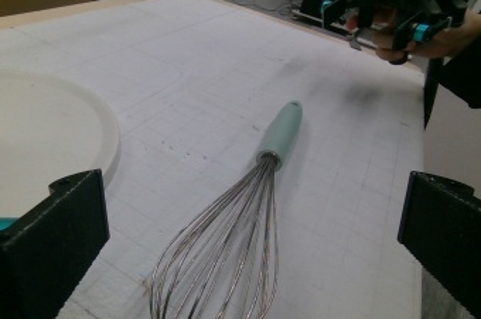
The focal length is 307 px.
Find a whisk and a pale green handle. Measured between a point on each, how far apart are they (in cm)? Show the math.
Whisk: at (232, 236), depth ~ 20.0 cm
Pale green handle: at (280, 133), depth ~ 26.1 cm
Difference in the image plane ~ 8.5 cm
Depth difference = 26.1 - 20.0 = 6.1 cm
Total distance = sqrt(difference in the image plane**2 + depth difference**2) = sqrt(8.5**2 + 6.1**2) = 10.5 cm
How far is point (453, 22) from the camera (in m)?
0.301
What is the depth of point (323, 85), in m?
0.421
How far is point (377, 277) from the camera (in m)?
0.195
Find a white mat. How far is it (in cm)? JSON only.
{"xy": [204, 81], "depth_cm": 36.9}
